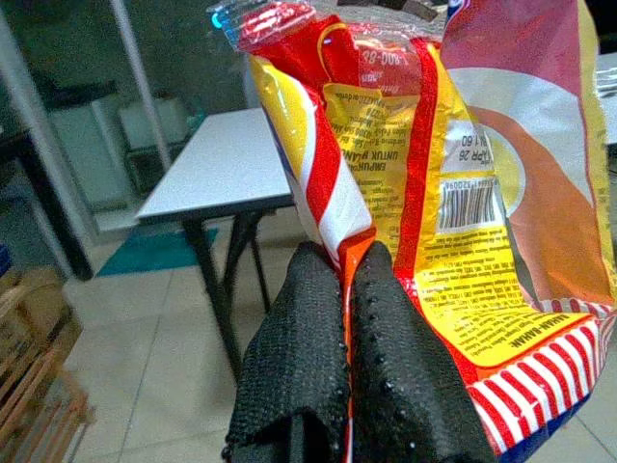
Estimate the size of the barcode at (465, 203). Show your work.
Real size ~ 1.6 cm
Edges: (463, 181), (468, 227)
Apparent size = sqrt((468 - 463)**2 + (227 - 181)**2) = 46 px
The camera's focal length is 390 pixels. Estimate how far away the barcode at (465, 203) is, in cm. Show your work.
Depth = focal length * real size / apparent size = 390 * 1.6 / 46 = 13.6 cm
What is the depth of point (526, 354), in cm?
10.4
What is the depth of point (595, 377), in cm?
10.8
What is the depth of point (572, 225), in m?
0.131
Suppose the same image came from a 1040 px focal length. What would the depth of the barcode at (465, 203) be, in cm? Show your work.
Depth = focal length * real size / apparent size = 1040 * 1.6 / 46 = 36.2 cm
